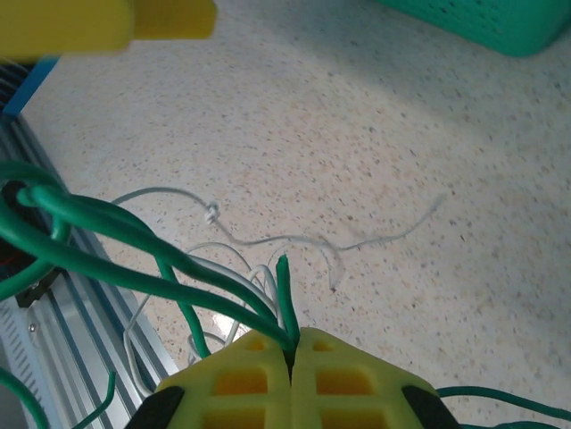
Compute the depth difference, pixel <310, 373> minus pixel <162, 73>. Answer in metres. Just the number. -0.353
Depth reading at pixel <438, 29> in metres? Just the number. 0.278
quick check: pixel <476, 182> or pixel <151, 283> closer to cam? pixel <151, 283>
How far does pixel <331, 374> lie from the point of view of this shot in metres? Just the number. 0.071
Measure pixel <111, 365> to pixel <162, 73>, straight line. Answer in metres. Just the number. 0.328
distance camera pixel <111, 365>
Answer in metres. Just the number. 0.324
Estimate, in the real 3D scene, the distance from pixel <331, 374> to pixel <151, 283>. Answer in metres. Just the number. 0.040
